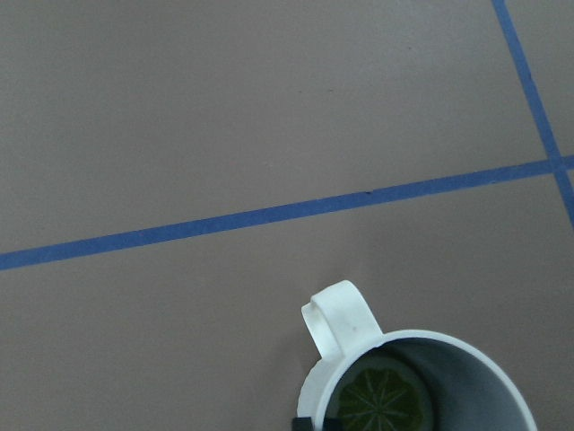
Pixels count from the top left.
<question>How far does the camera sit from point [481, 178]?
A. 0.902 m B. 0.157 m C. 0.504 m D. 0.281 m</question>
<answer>D</answer>
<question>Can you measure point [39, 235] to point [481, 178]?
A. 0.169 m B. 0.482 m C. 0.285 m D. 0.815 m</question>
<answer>C</answer>
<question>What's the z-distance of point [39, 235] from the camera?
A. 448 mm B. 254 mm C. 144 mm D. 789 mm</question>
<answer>B</answer>
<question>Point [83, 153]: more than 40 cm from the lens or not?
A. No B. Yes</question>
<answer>A</answer>
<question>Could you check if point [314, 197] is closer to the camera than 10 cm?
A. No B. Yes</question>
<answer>A</answer>
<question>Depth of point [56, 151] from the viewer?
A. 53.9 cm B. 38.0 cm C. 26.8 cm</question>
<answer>C</answer>
